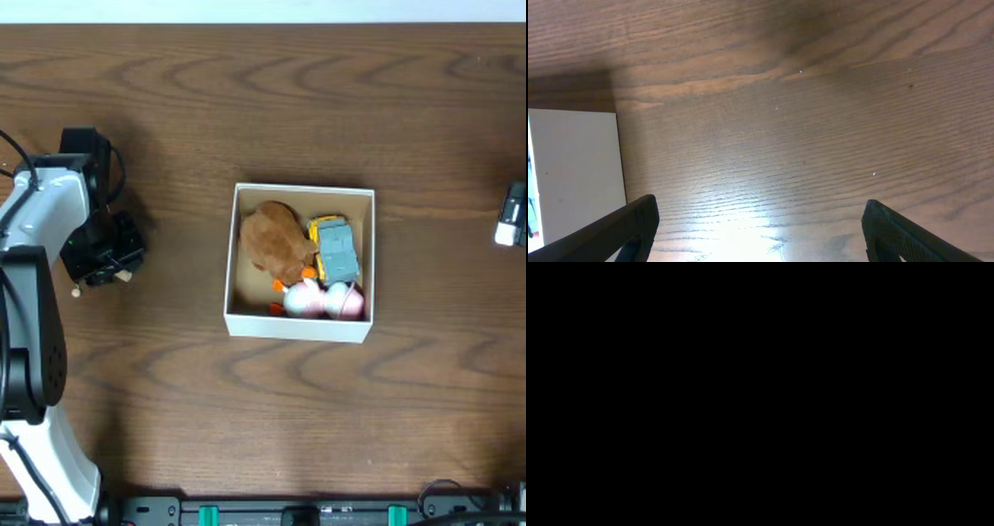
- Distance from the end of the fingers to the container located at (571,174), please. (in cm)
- 20.4 cm
